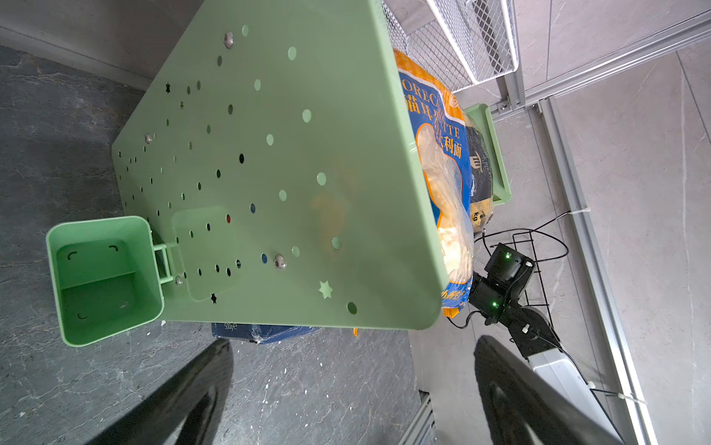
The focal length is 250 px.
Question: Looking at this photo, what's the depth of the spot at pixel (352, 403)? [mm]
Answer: 528 mm

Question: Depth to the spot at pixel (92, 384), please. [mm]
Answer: 253 mm

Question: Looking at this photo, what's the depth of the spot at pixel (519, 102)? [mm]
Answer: 616 mm

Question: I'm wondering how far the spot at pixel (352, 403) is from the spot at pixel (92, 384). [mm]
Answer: 436 mm

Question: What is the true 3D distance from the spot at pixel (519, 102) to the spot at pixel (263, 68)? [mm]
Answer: 686 mm

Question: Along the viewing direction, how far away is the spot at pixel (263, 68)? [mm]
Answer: 137 mm

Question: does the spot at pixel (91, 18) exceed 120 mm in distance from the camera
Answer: Yes

